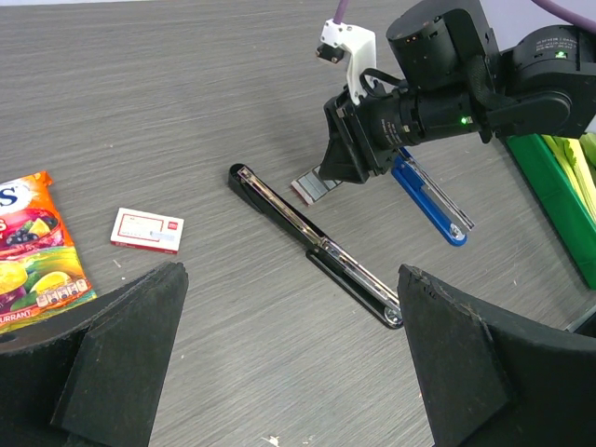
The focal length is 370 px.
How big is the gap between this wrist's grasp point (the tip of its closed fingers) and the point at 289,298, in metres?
0.29

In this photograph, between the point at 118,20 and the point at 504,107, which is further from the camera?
the point at 118,20

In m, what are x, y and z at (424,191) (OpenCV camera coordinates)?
(0.187, -0.051, 0.544)

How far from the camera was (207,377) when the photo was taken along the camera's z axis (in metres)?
0.37

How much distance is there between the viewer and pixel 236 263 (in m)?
0.42

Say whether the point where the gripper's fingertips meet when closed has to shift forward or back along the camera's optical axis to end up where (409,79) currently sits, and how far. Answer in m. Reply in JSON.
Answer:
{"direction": "forward", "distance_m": 0.175}

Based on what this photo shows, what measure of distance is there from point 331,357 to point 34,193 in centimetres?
35.5

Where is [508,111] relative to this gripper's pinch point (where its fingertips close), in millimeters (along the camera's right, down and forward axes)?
(173, -111, 144)

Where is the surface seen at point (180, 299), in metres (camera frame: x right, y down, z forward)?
(-0.046, 0.029, 0.142)

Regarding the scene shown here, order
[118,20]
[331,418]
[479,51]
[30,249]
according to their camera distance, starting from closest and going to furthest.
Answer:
[479,51] → [30,249] → [331,418] → [118,20]

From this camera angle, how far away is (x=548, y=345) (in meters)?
0.07

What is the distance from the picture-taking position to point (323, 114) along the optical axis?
1.832 feet

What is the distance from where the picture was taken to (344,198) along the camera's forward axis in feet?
1.68

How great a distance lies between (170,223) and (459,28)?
13.03 inches

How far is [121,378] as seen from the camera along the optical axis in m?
0.09

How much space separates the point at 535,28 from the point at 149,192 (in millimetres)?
858

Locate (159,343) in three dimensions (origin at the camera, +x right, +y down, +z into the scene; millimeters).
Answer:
(-46, 39, 121)

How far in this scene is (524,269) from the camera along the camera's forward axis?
574 mm

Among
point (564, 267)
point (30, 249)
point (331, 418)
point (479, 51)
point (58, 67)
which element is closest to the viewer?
point (479, 51)

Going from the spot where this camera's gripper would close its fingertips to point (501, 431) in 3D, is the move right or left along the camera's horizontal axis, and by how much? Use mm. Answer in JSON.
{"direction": "right", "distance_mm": 47}

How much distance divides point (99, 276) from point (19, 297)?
0.07 meters

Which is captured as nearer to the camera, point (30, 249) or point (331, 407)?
point (30, 249)

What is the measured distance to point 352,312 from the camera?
449mm

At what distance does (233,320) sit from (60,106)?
323 mm

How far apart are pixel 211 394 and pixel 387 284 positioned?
0.25 meters

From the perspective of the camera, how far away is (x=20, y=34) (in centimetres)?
44.4

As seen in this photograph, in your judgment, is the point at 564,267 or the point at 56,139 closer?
the point at 56,139
